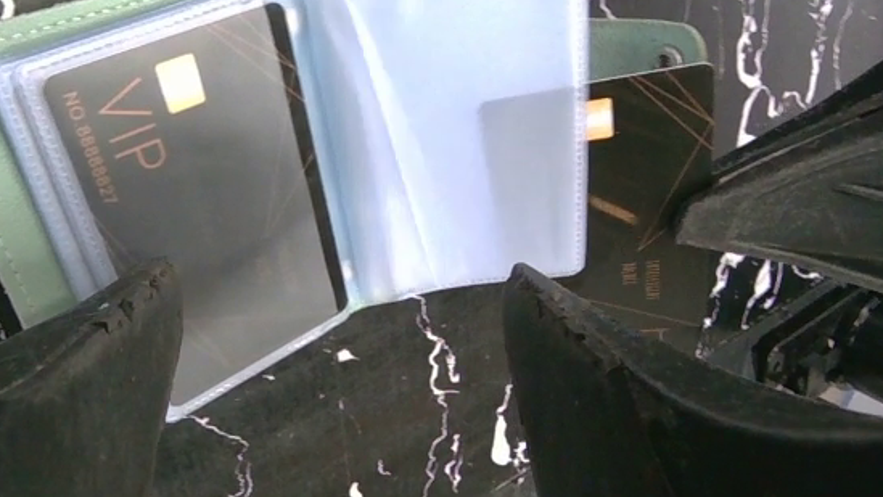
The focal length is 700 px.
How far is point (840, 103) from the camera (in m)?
0.163
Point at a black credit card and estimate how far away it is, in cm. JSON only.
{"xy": [180, 113], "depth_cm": 14.7}
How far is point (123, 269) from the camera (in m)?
0.150
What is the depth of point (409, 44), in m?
0.162
